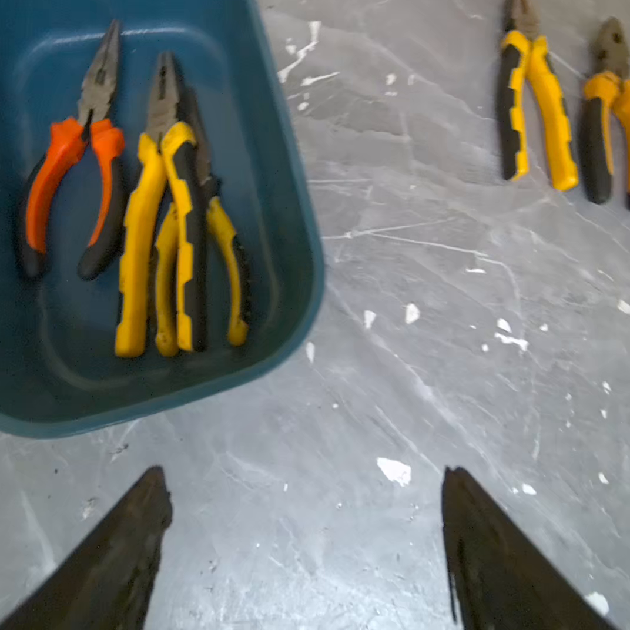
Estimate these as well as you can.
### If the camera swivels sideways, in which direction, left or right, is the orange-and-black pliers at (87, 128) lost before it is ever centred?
Right

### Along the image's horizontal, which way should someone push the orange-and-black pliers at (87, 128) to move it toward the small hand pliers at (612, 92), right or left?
Right

